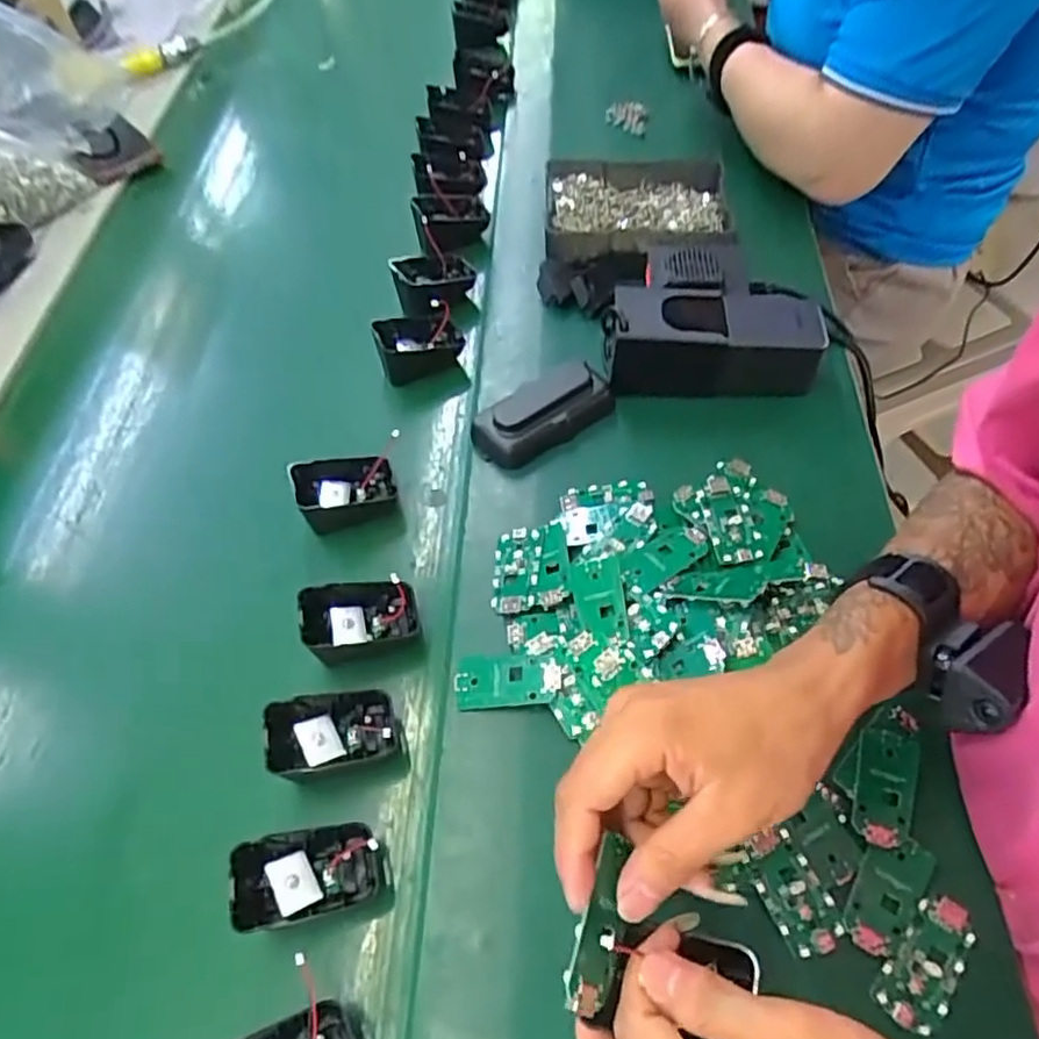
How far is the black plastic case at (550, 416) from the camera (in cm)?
52.5
